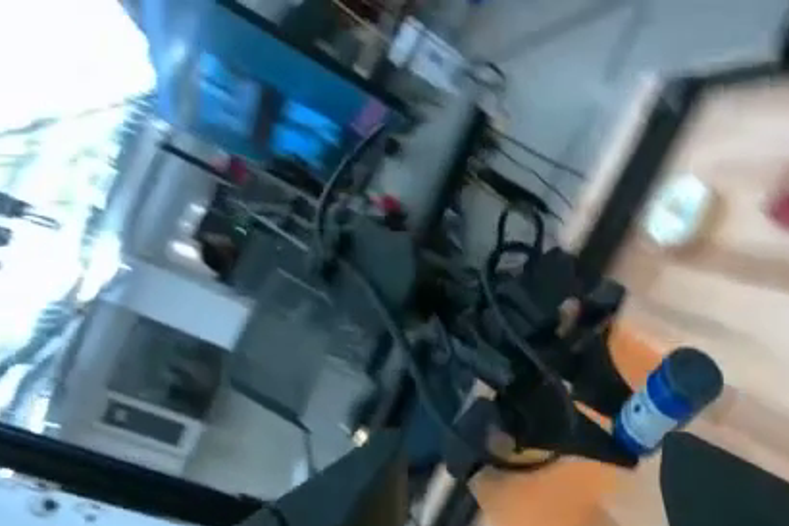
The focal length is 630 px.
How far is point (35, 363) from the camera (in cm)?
409.7
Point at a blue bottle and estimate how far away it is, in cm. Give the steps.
Position in the image: (684, 386)
Opposite edges: (647, 384), (685, 422)
Size in the image = √((685 - 647)² + (422 - 384)²) = 54 px
Physical size ≈ 3.0 cm
Depth = focal length × physical size / size in the image = 630 × 3.0 / 54 = 35.0 cm
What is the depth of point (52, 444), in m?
0.659
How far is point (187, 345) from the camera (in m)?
4.543
